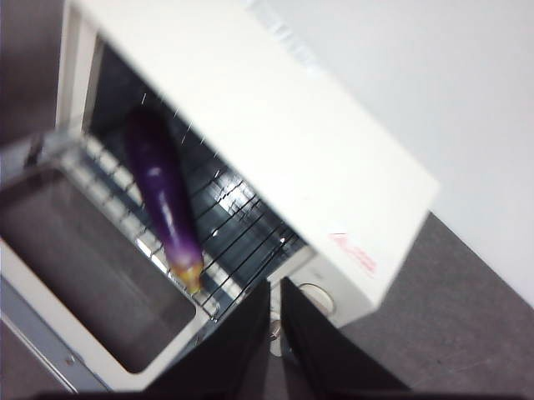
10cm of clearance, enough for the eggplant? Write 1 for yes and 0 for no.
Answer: 1
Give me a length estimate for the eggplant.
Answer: 19.4cm.
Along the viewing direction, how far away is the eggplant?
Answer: 35.4cm.
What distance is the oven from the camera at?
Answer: 34.9cm.
